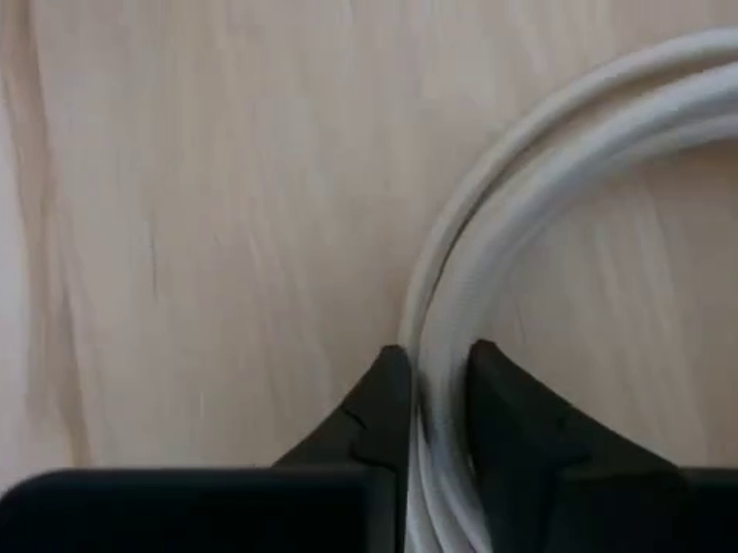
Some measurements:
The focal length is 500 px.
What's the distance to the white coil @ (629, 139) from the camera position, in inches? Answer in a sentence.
The camera sees the white coil @ (629, 139) at a depth of 3.5 inches.
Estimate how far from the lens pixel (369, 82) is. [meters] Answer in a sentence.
From the lens, pixel (369, 82) is about 0.093 meters away.
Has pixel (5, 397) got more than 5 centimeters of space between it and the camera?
Yes.
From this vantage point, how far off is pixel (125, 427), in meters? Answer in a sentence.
Pixel (125, 427) is at a depth of 0.094 meters.
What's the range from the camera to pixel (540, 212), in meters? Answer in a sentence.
Along the camera's viewing axis, pixel (540, 212) is 0.090 meters out.
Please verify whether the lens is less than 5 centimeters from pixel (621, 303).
No.
